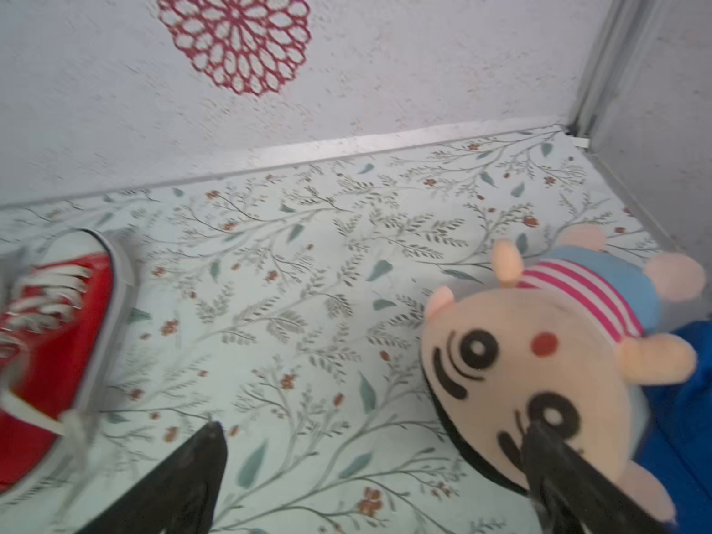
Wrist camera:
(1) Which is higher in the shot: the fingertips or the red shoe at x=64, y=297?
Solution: the red shoe at x=64, y=297
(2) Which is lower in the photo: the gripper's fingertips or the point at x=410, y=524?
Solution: the point at x=410, y=524
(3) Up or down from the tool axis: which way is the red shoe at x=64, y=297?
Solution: down
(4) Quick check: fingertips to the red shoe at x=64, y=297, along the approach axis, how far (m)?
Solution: 0.191
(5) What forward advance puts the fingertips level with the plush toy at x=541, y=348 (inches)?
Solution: 2.5
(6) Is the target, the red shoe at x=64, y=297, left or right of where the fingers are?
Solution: left
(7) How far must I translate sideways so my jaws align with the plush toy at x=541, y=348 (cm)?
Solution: right: 8.5
